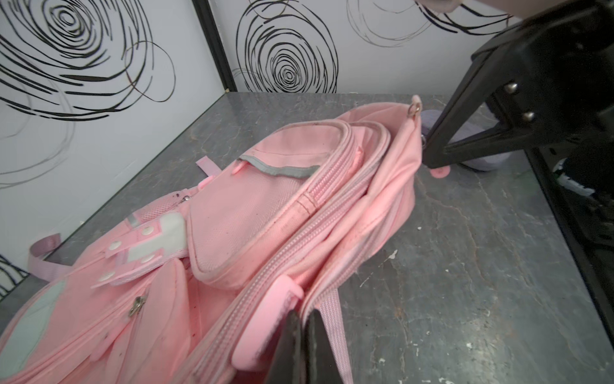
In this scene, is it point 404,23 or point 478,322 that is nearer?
point 478,322

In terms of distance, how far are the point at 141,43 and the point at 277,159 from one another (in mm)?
499

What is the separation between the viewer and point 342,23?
0.523 meters

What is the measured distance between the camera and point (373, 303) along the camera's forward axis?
0.789 feet

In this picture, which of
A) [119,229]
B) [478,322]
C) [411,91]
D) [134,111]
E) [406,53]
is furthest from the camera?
[411,91]

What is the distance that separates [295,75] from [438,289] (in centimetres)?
61.6

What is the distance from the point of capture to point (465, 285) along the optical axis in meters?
0.241

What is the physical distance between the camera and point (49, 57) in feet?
1.161

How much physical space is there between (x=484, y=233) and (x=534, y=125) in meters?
0.183

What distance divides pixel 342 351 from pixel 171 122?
1.994ft

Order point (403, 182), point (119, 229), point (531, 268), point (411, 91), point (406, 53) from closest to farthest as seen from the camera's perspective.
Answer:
point (403, 182) → point (531, 268) → point (119, 229) → point (406, 53) → point (411, 91)

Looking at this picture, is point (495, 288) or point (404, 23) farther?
point (404, 23)

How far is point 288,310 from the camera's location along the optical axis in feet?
0.282

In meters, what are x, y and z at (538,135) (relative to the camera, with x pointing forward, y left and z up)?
(0.142, -0.150, 0.034)

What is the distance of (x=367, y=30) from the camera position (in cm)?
51.6

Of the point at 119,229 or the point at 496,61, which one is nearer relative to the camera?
the point at 496,61

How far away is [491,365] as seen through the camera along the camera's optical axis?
0.195 meters

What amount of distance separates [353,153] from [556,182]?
35.5cm

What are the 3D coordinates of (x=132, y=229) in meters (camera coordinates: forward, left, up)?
(0.272, 0.222, -0.045)

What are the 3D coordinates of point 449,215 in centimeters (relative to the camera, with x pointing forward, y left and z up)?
(30.0, -19.7, -3.1)

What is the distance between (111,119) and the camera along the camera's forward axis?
1.445ft

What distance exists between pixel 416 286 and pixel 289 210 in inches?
8.15

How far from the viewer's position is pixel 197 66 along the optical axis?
2.010 ft
